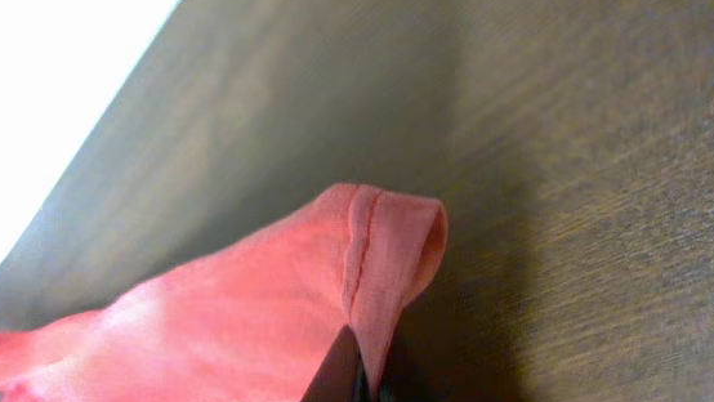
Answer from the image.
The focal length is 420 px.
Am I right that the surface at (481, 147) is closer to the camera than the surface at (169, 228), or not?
Yes.
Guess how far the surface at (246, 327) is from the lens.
19.6 cm.
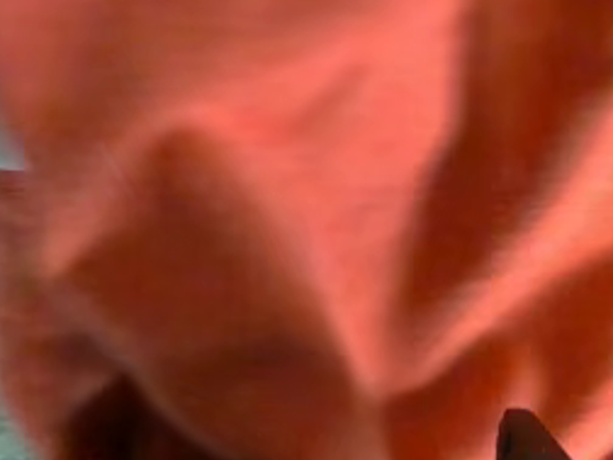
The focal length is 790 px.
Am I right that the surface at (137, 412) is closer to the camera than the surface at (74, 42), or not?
No.
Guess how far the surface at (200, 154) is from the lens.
10.9 cm.
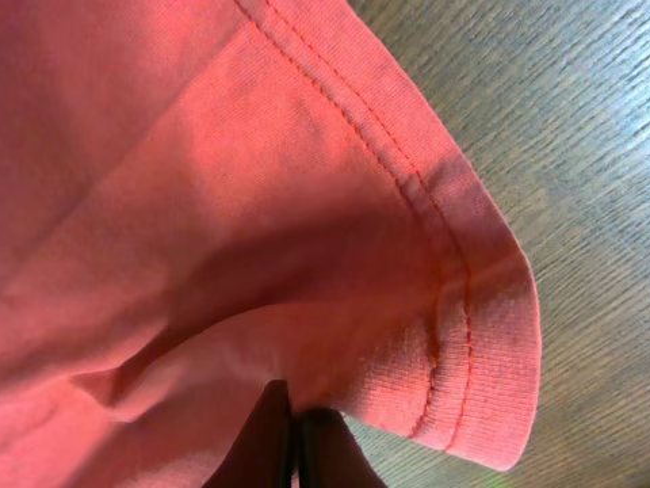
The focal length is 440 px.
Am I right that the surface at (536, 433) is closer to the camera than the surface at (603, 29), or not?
No.
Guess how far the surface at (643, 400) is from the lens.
15.6 cm.
